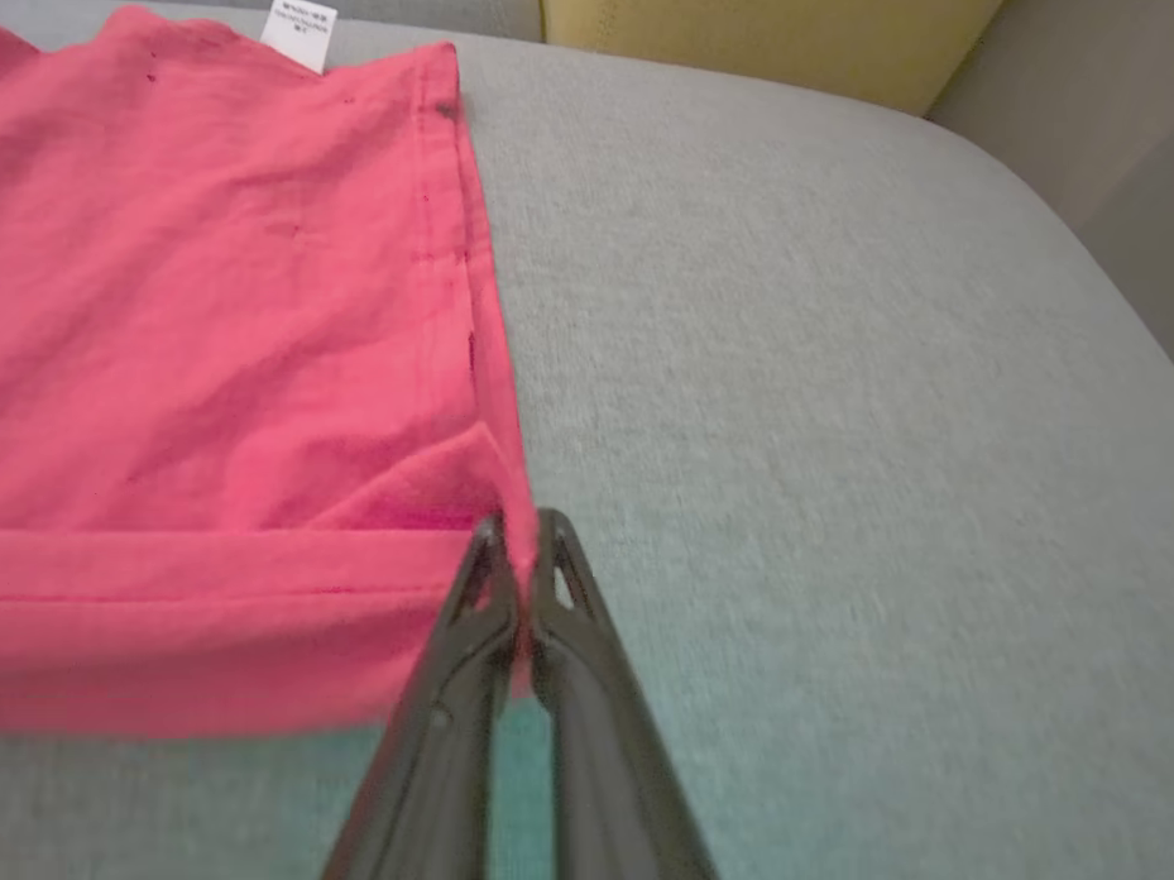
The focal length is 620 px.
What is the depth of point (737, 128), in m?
0.309
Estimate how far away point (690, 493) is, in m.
0.188
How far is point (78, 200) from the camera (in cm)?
19.7
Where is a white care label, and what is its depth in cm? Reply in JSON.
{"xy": [301, 18], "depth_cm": 27.7}
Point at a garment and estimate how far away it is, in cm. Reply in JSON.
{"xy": [115, 445], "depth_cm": 15.7}
